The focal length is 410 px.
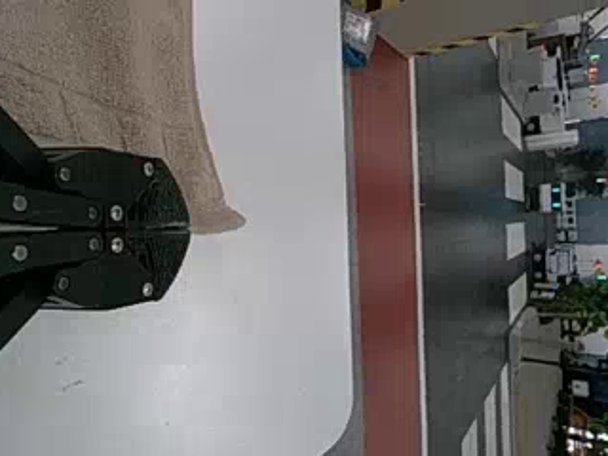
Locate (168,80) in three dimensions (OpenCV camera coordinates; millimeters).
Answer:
(-85, -93, 264)

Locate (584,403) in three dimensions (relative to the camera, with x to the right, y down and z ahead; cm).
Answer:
(693.6, 435.2, 974.9)

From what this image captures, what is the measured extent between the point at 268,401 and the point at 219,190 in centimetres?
17.5

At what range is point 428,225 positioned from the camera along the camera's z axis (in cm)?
326.1

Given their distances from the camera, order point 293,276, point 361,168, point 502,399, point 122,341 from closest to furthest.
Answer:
point 122,341 < point 293,276 < point 361,168 < point 502,399

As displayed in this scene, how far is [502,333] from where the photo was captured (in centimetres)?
576.1

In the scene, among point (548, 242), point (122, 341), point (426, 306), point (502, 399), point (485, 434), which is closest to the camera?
point (122, 341)

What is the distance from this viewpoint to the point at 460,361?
3962 millimetres

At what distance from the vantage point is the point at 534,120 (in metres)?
7.820

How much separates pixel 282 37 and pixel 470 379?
4584 millimetres

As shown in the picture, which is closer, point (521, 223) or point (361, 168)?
point (361, 168)

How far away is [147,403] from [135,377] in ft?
0.063

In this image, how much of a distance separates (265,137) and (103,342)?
190mm

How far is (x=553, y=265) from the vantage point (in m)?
8.065

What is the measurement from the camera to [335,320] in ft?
1.372

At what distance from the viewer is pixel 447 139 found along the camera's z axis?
12.430 ft

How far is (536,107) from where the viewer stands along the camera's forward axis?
719.0 centimetres

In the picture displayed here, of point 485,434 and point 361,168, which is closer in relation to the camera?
point 361,168

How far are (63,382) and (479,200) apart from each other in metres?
5.133

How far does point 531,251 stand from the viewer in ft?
28.627

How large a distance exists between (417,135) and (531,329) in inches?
242.33

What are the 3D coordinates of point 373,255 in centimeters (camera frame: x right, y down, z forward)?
(41.7, 16.4, 244.5)
